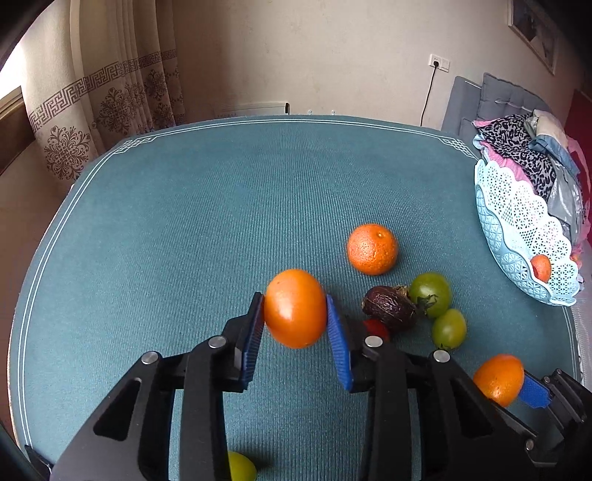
From the camera's viewpoint, the closer of the teal worktop seen at x=184, y=221 and the smooth orange fruit seen at x=295, y=309 is the smooth orange fruit.
Seen from the camera, pixel x=144, y=392 lies at a depth of 4.8cm.
The camera's distance to pixel x=422, y=120 comes out to 123.9cm.
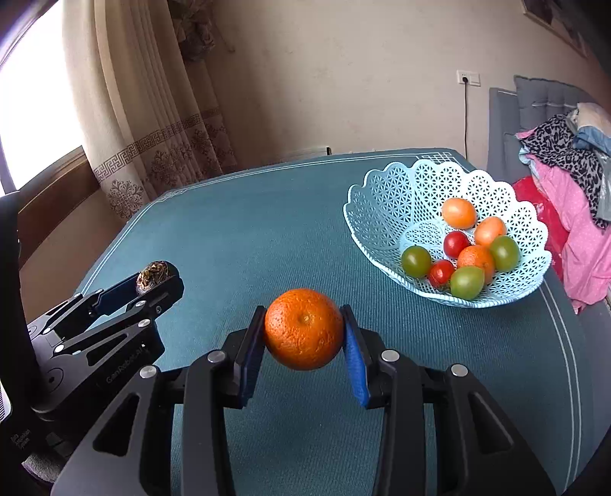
From the camera's viewpoint, the closer of the teal-covered desk seen at x=267, y=237 and the pale blue lattice basket seen at x=385, y=191 is the pale blue lattice basket.
Seen from the camera, pixel x=406, y=109 lies at a depth of 110.0cm.
The camera's distance to pixel x=474, y=157 comes out to 119.3cm.
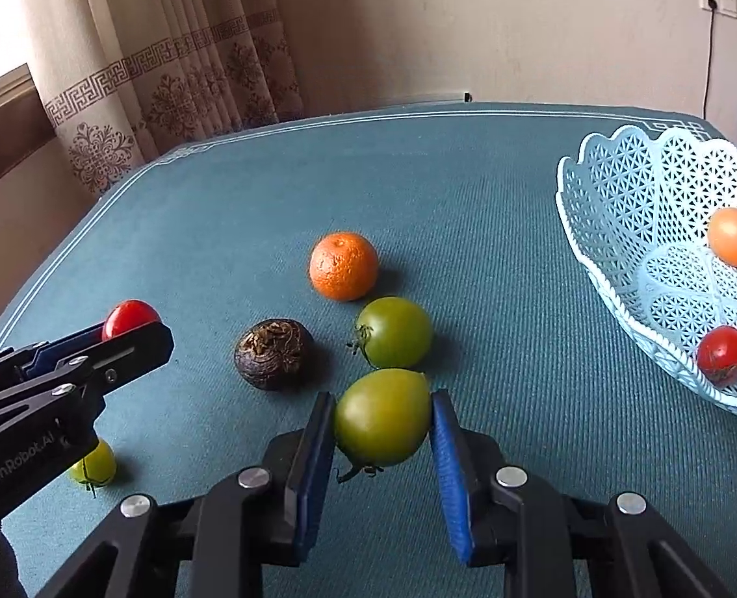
From the camera's viewpoint, the closer of pixel x=460, y=532 and the yellow-green tomato seen at x=383, y=415 is pixel x=460, y=532.
Seen from the camera, the light blue lattice basket seen at x=606, y=236 lies at a depth of 19.6cm.
The camera's distance to the small green tomato seen at x=94, y=464 comes out to 16.1cm.
